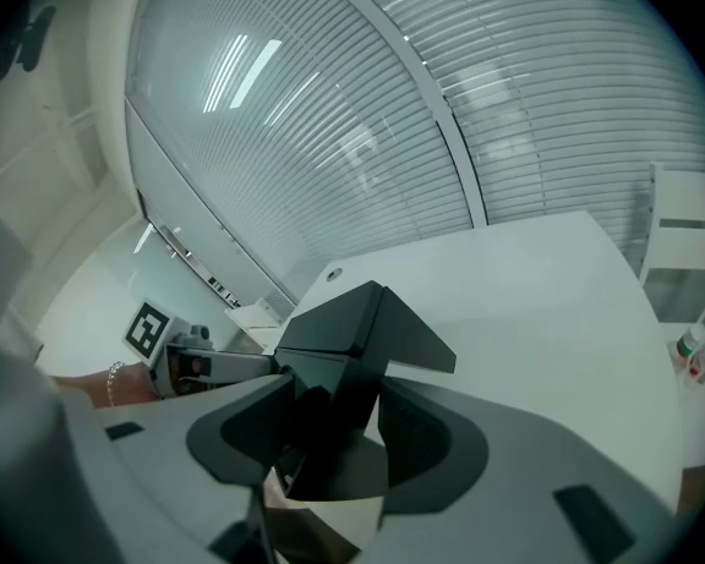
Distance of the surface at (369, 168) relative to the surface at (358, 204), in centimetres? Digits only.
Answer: 11.9
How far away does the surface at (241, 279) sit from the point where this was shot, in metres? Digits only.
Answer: 1.316
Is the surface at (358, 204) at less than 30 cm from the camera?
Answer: No.
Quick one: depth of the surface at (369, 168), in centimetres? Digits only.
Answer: 45.4
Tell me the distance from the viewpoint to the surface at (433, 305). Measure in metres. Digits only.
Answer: 0.316
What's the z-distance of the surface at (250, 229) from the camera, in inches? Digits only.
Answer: 33.1
